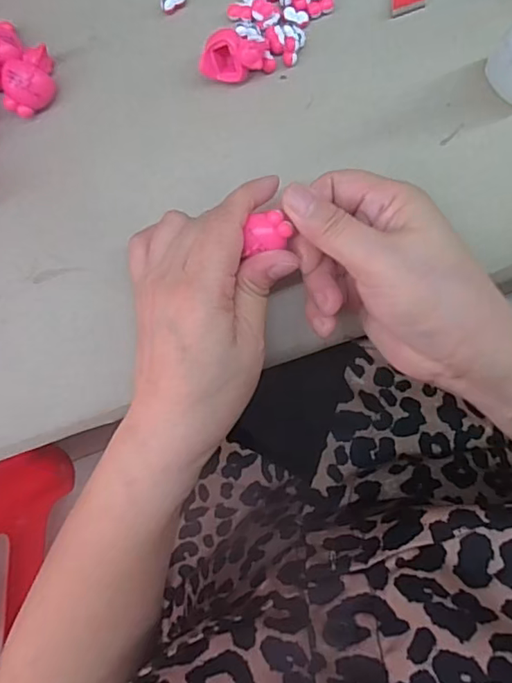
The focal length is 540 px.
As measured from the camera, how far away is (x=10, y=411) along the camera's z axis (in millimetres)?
311

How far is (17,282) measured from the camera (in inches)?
12.19

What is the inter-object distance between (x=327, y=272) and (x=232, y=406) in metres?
0.077

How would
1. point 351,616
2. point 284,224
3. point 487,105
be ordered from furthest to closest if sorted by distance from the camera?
1. point 487,105
2. point 284,224
3. point 351,616

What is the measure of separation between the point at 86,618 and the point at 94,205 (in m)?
0.207

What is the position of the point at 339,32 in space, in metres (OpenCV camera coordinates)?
(0.047, -0.173, 0.292)

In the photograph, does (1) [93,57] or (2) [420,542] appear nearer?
(2) [420,542]

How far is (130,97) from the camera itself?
30.1cm

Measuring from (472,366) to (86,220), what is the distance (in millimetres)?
215

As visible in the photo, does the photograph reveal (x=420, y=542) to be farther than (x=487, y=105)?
No

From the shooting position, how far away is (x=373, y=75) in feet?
0.954

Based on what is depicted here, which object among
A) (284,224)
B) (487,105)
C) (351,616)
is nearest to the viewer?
(351,616)

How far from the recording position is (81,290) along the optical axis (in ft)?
1.000

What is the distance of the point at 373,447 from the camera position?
14.87 inches

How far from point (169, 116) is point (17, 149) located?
0.088 m

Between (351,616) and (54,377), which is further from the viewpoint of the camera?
(54,377)

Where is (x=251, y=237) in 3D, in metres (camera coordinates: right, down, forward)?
(-0.002, -0.049, 0.249)

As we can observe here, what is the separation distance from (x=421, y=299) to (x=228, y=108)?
160mm

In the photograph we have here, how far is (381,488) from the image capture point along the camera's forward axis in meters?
0.349

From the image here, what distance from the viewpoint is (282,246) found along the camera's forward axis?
9.93 inches

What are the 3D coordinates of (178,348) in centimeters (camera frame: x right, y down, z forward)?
(-3.3, 0.2, 24.0)

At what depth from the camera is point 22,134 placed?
31.0 centimetres

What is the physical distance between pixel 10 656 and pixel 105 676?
0.047m
